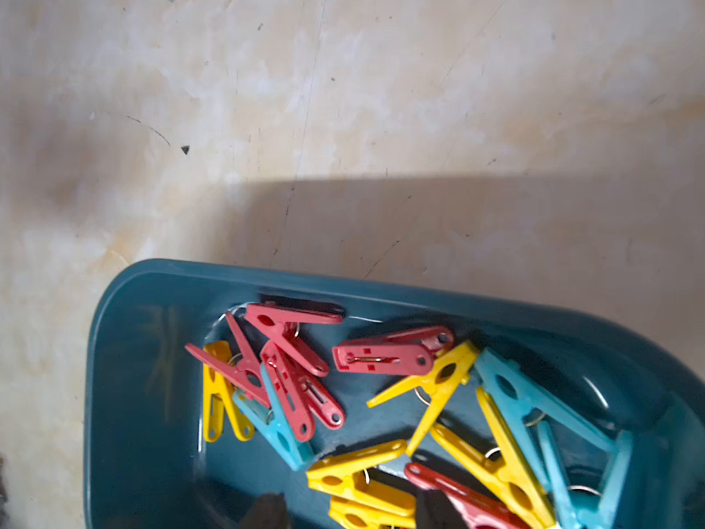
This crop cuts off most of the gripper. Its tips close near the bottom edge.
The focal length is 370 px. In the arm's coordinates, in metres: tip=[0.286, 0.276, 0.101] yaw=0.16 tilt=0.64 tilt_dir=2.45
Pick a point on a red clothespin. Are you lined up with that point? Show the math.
Red clothespin: pixel (403, 352)
Where the gripper would land, going straight down: (423, 434)
Gap right in the image: about -0.008 m
Gap up in the image: about 0.035 m
Image right, in the arm's axes = (cos(yaw), sin(yaw)) = (cos(0.16), sin(0.16)) = (0.987, 0.159)
Image up, in the arm's axes = (-sin(yaw), cos(yaw)) = (-0.159, 0.987)
Move = gap right * image right + gap up * image up = -0.008 * (0.987, 0.159) + 0.035 * (-0.159, 0.987) = (-0.013, 0.033) m
New position = tip + move = (0.286, 0.276) + (-0.013, 0.033) = (0.273, 0.309) m
Distance to move = sqrt((-0.013)^2 + 0.033^2) = 0.035 m
Lined up (within 0.02 m)? 0.035 >= 0.02, so no
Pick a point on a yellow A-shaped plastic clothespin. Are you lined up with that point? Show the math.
Yellow A-shaped plastic clothespin: pixel (367, 521)
Where the gripper would land, going straight down: (423, 434)
Gap right in the image: about -0.028 m
Gap up in the image: about -0.044 m
Image right, in the arm's axes = (cos(yaw), sin(yaw)) = (cos(0.16), sin(0.16)) = (0.987, 0.159)
Image up, in the arm's axes = (-sin(yaw), cos(yaw)) = (-0.159, 0.987)
Move = gap right * image right + gap up * image up = -0.028 * (0.987, 0.159) + (-0.044) * (-0.159, 0.987) = (-0.021, -0.048) m
New position = tip + move = (0.286, 0.276) + (-0.021, -0.048) = (0.265, 0.228) m
Distance to move = sqrt((-0.021)^2 + (-0.048)^2) = 0.052 m
Lined up (within 0.02 m)? 0.052 >= 0.02, so no
